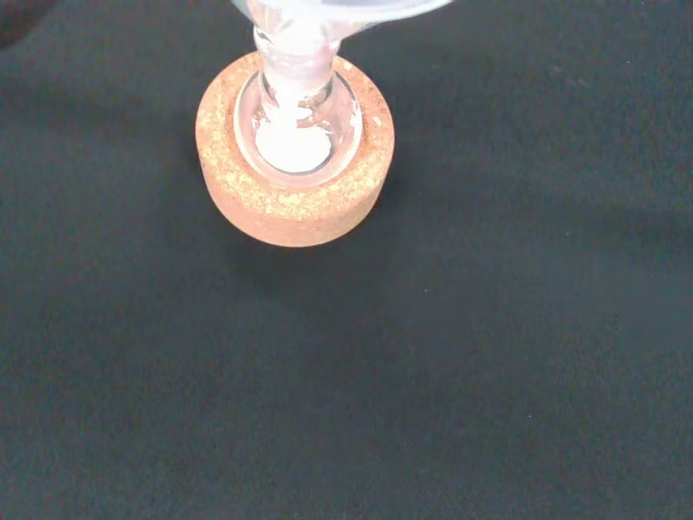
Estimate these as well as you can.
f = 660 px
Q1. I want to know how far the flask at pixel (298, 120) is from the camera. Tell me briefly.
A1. 9.6 inches, roughly.

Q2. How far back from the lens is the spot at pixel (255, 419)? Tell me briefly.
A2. Roughly 10.0 inches.

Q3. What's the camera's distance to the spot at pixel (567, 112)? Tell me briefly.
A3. Depth: 12.4 inches.

